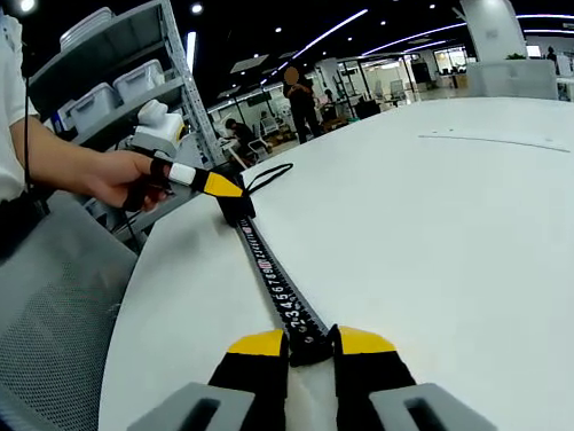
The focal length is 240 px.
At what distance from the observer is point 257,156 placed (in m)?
4.309

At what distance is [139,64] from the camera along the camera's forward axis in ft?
4.277

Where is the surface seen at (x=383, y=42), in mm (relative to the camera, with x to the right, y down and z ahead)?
(2260, -4324, 4557)

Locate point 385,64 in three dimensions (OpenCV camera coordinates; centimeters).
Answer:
(235.5, -379.3, 483.7)

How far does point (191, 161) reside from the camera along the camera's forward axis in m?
1.262

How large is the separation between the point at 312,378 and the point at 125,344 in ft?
0.650

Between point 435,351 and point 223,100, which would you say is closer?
point 435,351

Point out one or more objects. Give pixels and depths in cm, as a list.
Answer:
- blade (282, 291): 16.2 cm
- case (234, 210): 32.9 cm

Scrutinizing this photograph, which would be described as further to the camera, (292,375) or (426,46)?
(426,46)

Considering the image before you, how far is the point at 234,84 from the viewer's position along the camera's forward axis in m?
5.302

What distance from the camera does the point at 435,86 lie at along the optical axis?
4442mm

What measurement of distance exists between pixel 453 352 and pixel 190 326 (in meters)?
0.188

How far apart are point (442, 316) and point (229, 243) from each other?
9.74 inches

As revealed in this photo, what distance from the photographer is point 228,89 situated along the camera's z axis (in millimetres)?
5325

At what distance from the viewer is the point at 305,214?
0.930 ft

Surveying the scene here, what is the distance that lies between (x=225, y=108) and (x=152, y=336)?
612.5cm

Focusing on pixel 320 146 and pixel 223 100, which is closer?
pixel 320 146

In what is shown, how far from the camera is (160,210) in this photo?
1084 mm
